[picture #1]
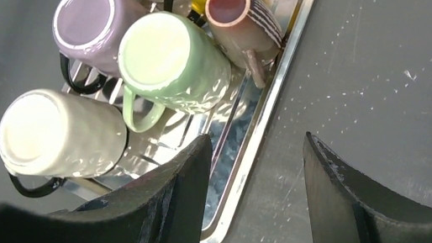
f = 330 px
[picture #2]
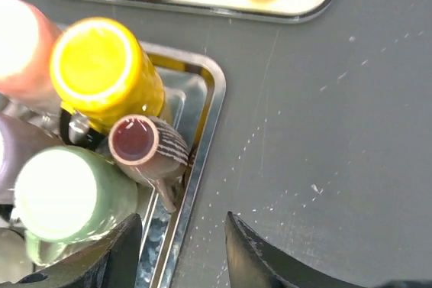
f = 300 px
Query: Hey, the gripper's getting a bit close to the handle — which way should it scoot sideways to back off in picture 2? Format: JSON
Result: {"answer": "right"}
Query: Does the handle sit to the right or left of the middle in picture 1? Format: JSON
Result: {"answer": "left"}
